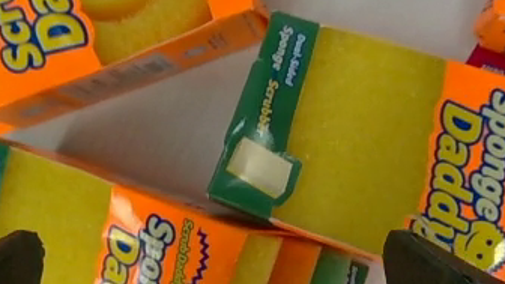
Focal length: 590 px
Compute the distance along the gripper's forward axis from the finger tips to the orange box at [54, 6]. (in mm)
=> 131 mm
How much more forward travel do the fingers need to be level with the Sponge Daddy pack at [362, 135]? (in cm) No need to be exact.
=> 5 cm
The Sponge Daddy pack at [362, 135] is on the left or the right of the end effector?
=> right
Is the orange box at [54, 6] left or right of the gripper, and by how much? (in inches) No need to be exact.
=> 3 in left
